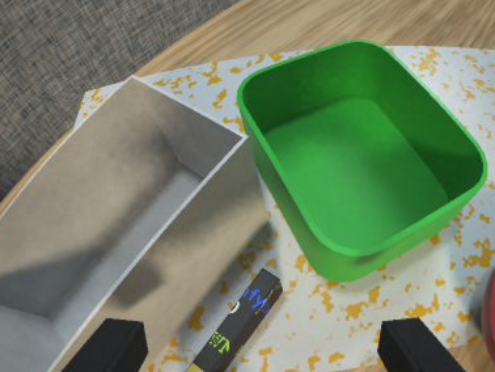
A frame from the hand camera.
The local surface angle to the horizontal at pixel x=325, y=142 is 0 degrees.
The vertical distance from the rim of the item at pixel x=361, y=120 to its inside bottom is 0.050 m.
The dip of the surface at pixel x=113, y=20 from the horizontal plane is 90 degrees.
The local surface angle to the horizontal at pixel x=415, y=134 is 90 degrees.
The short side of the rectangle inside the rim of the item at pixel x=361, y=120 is 0.099 m.
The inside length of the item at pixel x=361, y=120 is 0.119 m.
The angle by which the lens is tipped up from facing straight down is 30 degrees.
